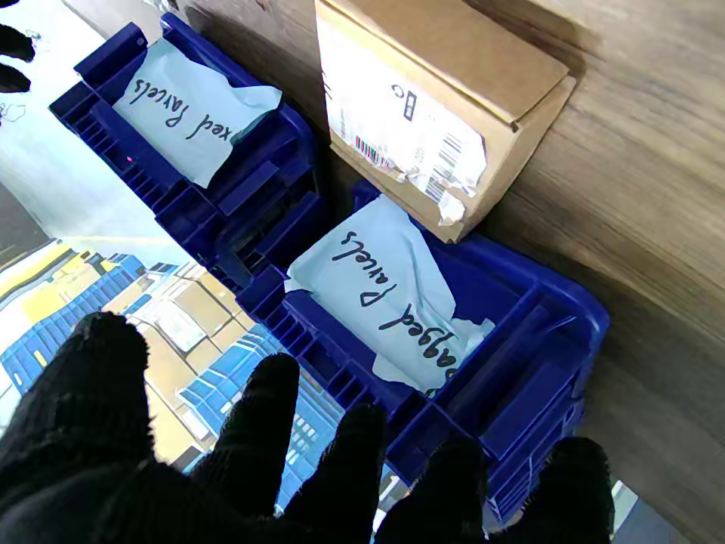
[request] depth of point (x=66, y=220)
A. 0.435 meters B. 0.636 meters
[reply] B. 0.636 meters
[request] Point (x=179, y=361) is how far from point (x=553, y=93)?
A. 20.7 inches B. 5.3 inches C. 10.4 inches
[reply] A. 20.7 inches
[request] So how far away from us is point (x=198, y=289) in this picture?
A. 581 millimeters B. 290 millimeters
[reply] A. 581 millimeters
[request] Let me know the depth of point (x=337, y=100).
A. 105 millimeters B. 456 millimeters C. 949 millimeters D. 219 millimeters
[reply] D. 219 millimeters
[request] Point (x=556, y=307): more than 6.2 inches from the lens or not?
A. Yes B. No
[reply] A. Yes
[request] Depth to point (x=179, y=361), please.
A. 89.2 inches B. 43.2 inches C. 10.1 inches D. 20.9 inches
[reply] D. 20.9 inches
